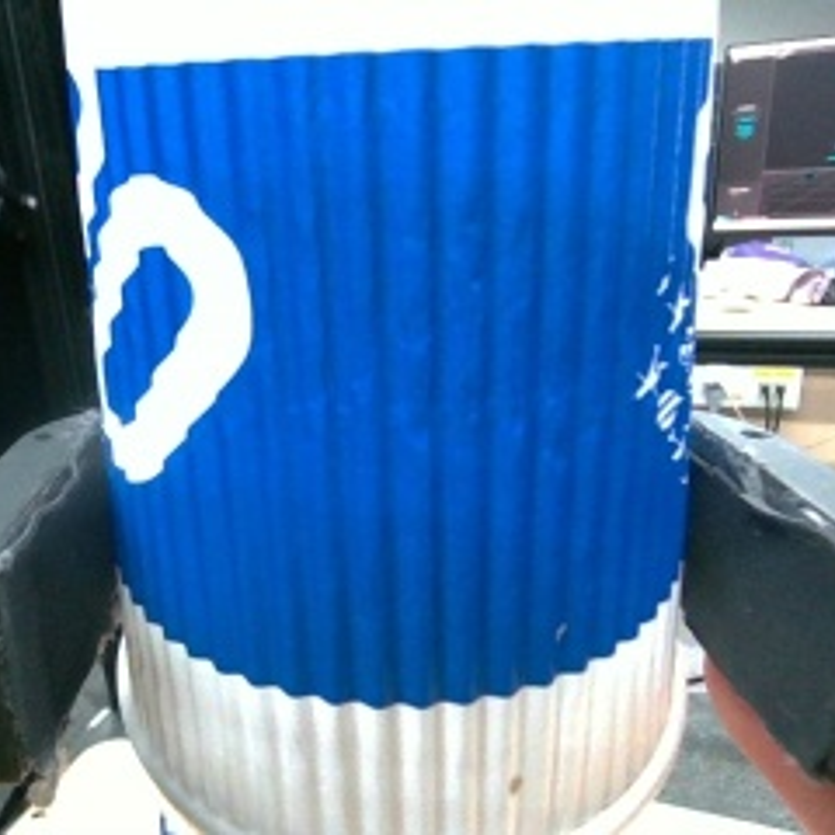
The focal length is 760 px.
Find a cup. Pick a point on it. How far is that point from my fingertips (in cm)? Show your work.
Where the fingertips would meet: at (387, 461), depth ≈ 11.2 cm
Cup: at (394, 213), depth ≈ 5.6 cm
Ahead = object depth - fingertip depth = 5.6 - 11.2 = -5.6 cm
Right of the fingertips ≈ -0.4 cm
Down from the fingertips ≈ -2.2 cm
Total distance = √(ahead² + right² + down²) = √((-5.6)² + (-0.4)² + (-2.2)²) = 6.0 cm
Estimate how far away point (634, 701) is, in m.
0.076
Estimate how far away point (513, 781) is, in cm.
7.1
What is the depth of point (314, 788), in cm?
7.1
